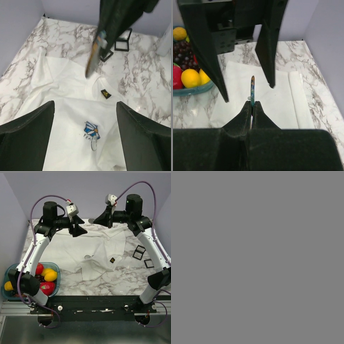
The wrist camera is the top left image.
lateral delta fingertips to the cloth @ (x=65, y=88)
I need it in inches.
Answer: Left: 3.7 inches.
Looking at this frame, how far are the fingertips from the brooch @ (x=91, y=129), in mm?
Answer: Roughly 338 millimetres.
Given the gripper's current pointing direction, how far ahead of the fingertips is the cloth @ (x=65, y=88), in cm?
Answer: Roughly 26.8 centimetres.
